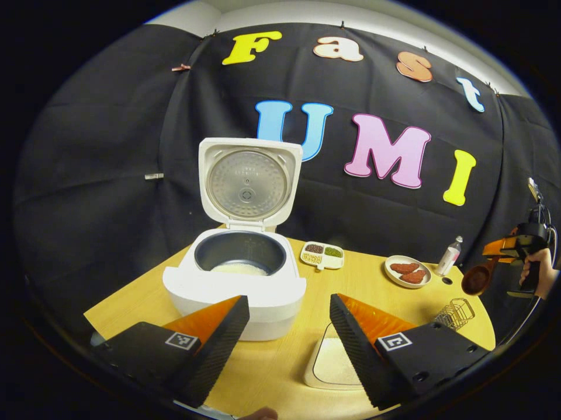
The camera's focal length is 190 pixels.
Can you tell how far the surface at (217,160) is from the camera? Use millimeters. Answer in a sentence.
The camera sees the surface at (217,160) at a depth of 398 millimeters.
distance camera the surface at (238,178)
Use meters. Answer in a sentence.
Seen from the camera, the surface at (238,178) lies at a depth of 0.428 meters.
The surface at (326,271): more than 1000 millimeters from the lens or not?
No
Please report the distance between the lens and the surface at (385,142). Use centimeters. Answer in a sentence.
From the viewpoint of this photo, the surface at (385,142) is 61.8 centimeters away.
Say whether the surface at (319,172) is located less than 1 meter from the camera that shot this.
Yes
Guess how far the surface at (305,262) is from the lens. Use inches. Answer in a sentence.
From the viewpoint of this photo, the surface at (305,262) is 24.1 inches away.
